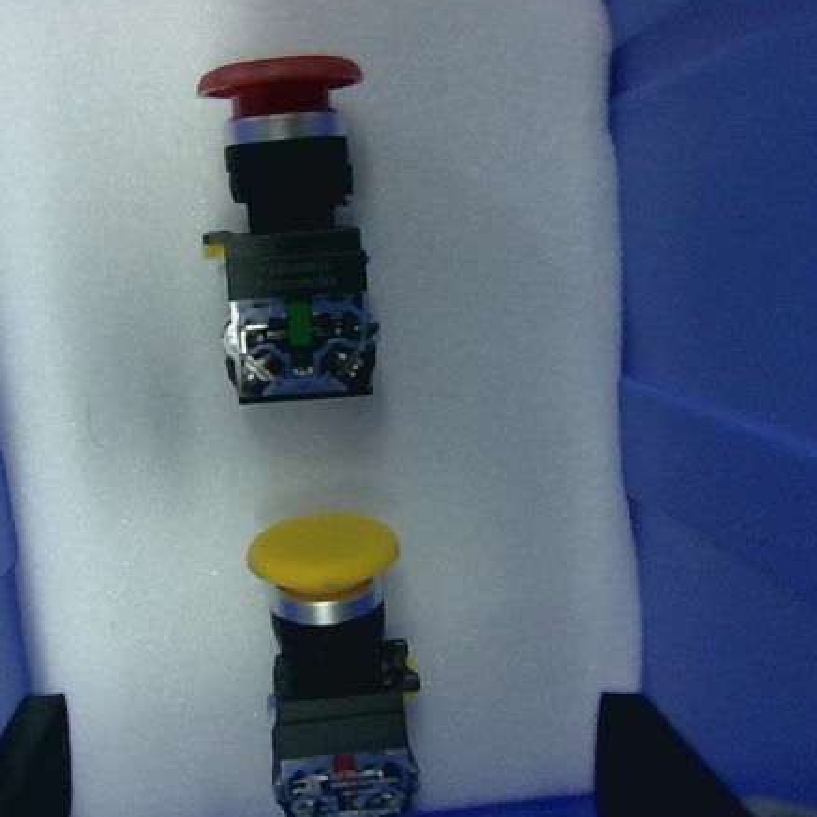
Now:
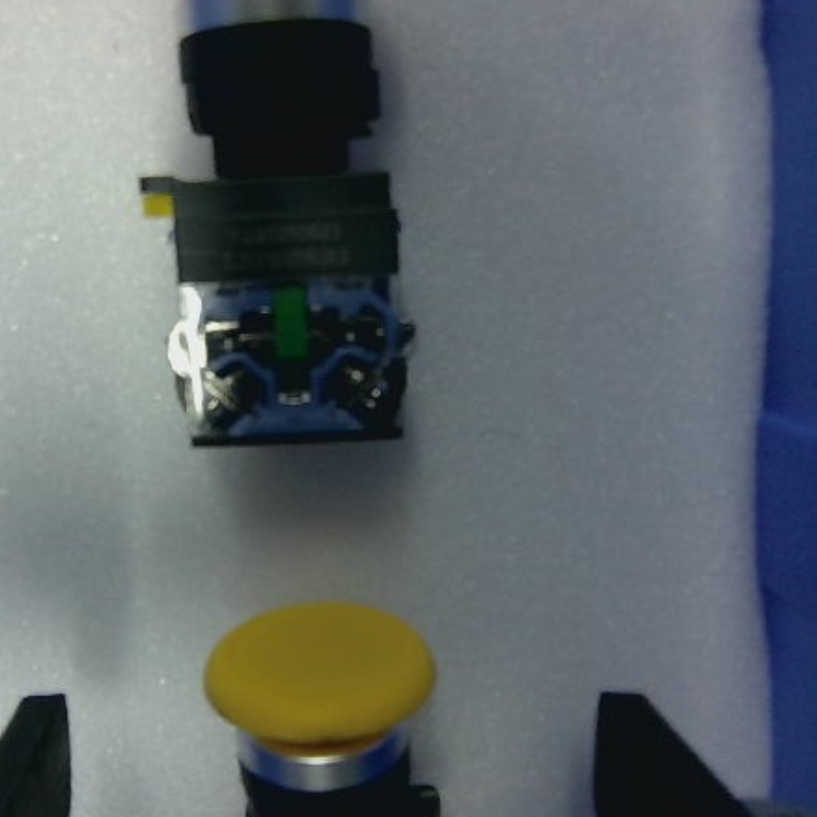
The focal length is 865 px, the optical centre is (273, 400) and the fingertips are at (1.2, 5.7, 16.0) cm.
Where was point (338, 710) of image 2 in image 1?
[335, 569]
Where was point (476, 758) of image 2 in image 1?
[434, 621]
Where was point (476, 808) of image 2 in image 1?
[435, 658]
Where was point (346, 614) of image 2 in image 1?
[340, 517]
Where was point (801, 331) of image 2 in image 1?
[644, 321]
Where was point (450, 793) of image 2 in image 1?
[416, 646]
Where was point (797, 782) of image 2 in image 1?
[660, 635]
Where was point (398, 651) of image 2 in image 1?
[375, 537]
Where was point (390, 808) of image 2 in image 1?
[372, 647]
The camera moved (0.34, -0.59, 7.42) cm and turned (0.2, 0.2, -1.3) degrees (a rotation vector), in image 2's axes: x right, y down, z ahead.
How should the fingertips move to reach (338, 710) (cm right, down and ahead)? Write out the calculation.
In image 1: (335, 569)
Lens distortion: small
Corrected for the turn = (335, 569) rotated by (-0.2, -0.2, 1.3) degrees = (328, 573)
Shift in y = 573 - 710 = -137 px
Pixels from centre = 573 - 400 = 173 px
Depth = (focal length × move down - pixels from centre × move ahead) / shift = (865 × (-0.59) - 173 × 7.42) / (-137) = (-510.35 - 1283.66) / (-137) = -1794.01 / (-137) = 13.1 cm
Right of the camera = (x - centre x) × depth / focal length = (338 - 273) × 13.1 / 865 = 1.0 cm
Down from the camera = (y - centre y) × depth / focal length = (710 - 400) × 13.1 / 865 = 4.7 cm
Offset = (right, down, depth) - fingertips = (1.0, 4.7, 13.1) - (1.2, 5.7, 16.0) = (-0.2, -1.0, -2.9) cm
Is that point where the fingertips would close? maybe
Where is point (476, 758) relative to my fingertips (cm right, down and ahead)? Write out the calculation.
In image 1: (434, 621)
Lens distortion: small
Corrected for the turn = (434, 621) rotated by (-0.2, -0.2, 1.3) degrees = (426, 628)
Shift in y = 628 - 758 = -130 px
Pixels from centre = 628 - 400 = 228 px
Depth = (focal length × move down - pixels from centre × move ahead) / shift = (865 × (-0.59) - 228 × 7.42) / (-130) = (-510.35 - 1691.76) / (-130) = -2202.11 / (-130) = 16.9 cm
Right of the camera = (x - centre x) × depth / focal length = (476 - 273) × 16.9 / 865 = 4.0 cm
Down from the camera = (y - centre y) × depth / focal length = (758 - 400) × 16.9 / 865 = 7.0 cm
Offset = (right, down, depth) - fingertips = (4.0, 7.0, 16.9) - (1.2, 5.7, 16.0) = (2.8, 1.3, 0.9) cm
Is that point where the fingertips would close? maybe
